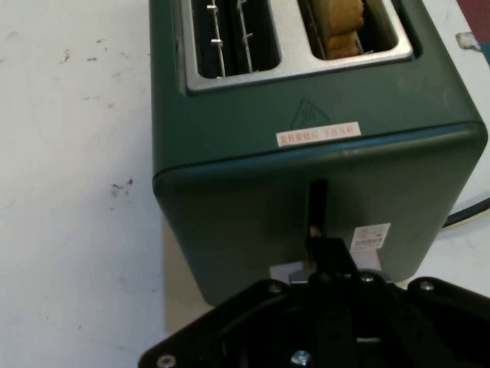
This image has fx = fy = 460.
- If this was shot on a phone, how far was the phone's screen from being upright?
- Roughly 58°
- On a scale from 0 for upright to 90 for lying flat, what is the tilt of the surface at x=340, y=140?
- Roughly 80°
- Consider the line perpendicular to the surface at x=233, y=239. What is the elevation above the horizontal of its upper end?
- Roughly 2°
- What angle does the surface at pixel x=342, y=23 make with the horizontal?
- Roughly 74°
